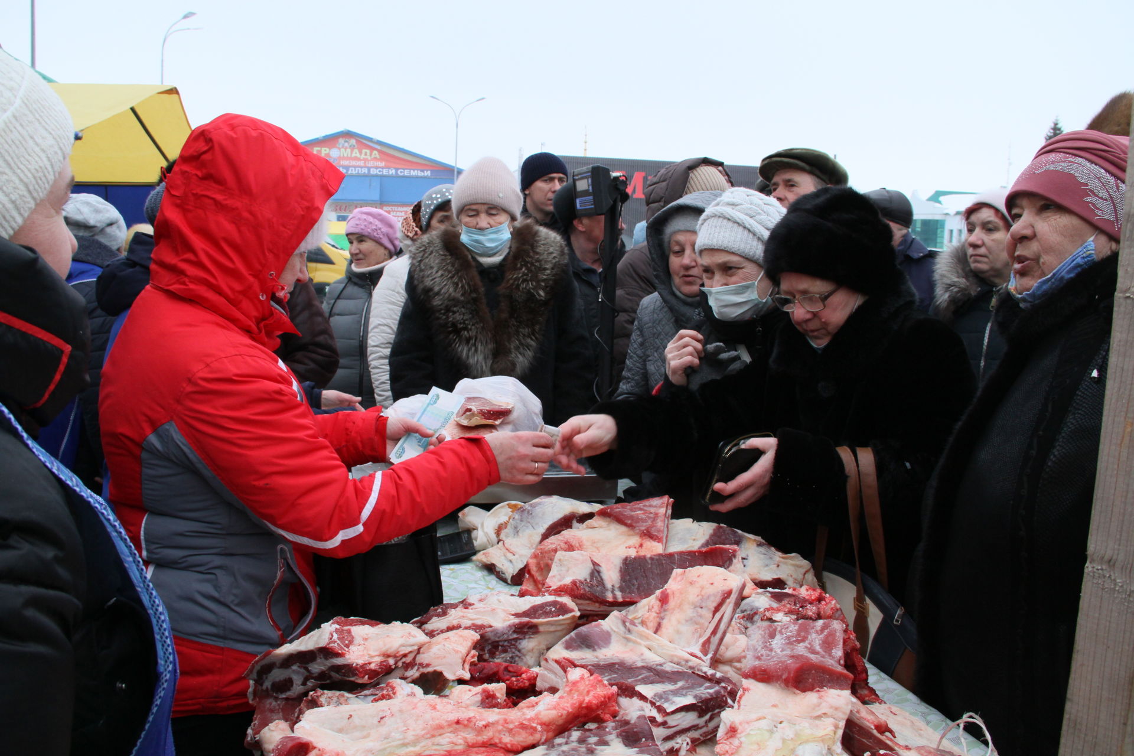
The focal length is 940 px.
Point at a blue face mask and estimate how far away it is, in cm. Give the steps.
Position in the image: (1055, 276)
Edge pixels: (1016, 300), (1093, 251)
Span in pixels = sqrt((1093 - 1016)**2 + (300 - 251)**2) = 91 px
True span ~ 14.1 cm
Distance = focal length * true span / span in pixels = 940 * 14.1 / 91 = 145.6 cm
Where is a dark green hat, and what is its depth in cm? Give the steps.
Position in the image: (804, 165)
Edge pixels: (761, 160), (846, 170)
Span in pixels = sqrt((846 - 761)**2 + (170 - 160)**2) = 86 px
True span ~ 28.0 cm
Distance = focal length * true span / span in pixels = 940 * 28.0 / 86 = 306.0 cm
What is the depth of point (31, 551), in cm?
96.8
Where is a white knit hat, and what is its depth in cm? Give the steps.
Position in the image: (738, 224)
Edge pixels: (697, 238), (782, 209)
Span in pixels = sqrt((782 - 697)**2 + (238 - 209)**2) = 90 px
True span ~ 20.7 cm
Distance = focal length * true span / span in pixels = 940 * 20.7 / 90 = 216.2 cm
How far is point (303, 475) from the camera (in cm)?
137.9
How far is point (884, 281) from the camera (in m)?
1.837
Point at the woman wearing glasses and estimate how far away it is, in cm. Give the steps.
Position in the image: (811, 391)
Edge pixels: (607, 476), (913, 303)
Span in pixels = sqrt((913 - 607)**2 + (476 - 303)**2) = 352 px
True span ~ 68.3 cm
Distance = focal length * true span / span in pixels = 940 * 68.3 / 352 = 182.4 cm
